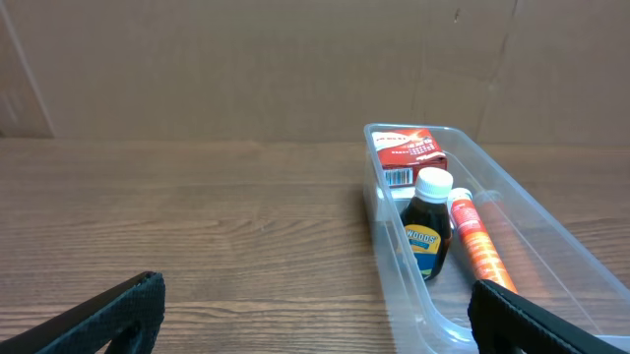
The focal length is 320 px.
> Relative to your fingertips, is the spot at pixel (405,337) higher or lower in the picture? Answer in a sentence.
The spot at pixel (405,337) is lower in the picture.
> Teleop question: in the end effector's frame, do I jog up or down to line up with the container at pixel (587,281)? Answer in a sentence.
In the end effector's frame, pointing straight at the container at pixel (587,281) requires the gripper to move down.
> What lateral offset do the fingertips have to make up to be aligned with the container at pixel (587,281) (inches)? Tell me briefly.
Roughly 7.3 inches right for the container at pixel (587,281).
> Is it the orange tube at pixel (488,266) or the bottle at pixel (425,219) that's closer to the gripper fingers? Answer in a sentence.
It's the bottle that's closer.
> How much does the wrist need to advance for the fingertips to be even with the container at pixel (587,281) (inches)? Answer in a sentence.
That'd be 3.7 inches.
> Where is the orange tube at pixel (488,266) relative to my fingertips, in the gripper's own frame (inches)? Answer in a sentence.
The TCP reaches the orange tube at pixel (488,266) after a tool-frame translation of 6.4 inches right, 5.3 inches down and 6.3 inches forward.
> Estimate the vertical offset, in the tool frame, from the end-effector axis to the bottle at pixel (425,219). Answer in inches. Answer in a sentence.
For the arm to point straight at the bottle at pixel (425,219), its up/down shift in the gripper's own frame is 3.4 inches down.
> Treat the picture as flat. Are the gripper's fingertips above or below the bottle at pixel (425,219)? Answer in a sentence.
In the picture, the gripper's fingertips are below the bottle at pixel (425,219).
